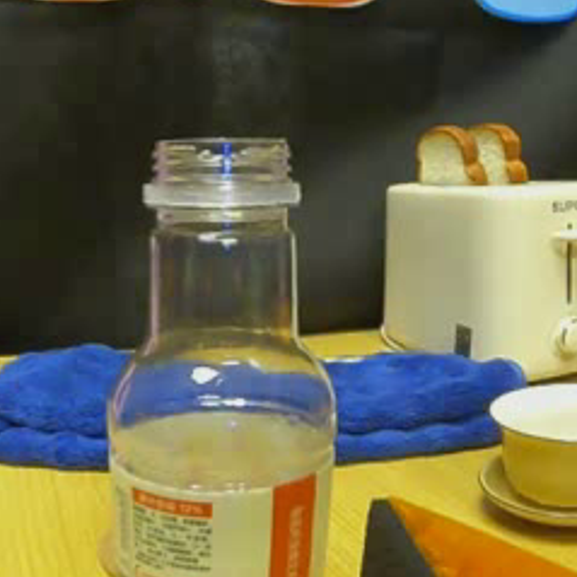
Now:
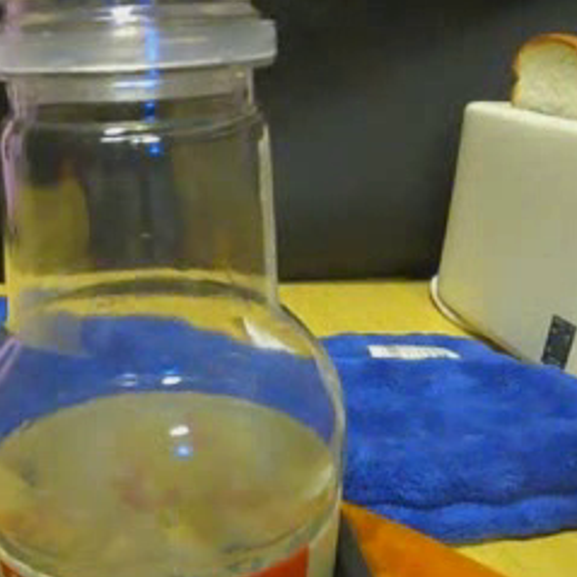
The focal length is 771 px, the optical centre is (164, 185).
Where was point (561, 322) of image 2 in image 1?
[461, 327]
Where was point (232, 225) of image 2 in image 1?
moved
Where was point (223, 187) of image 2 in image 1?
moved
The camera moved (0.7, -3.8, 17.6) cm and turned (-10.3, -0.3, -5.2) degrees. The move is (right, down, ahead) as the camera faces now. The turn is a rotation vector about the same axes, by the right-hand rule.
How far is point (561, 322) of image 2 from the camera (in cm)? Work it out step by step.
Match in image 1: (461, 327)
Lens distortion: too large to triangulate
Depth by eye ≈ 35.7 cm
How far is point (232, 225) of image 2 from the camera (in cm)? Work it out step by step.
Match in image 1: it moved, so can't triangulate
Depth by eye ≈ 9.6 cm
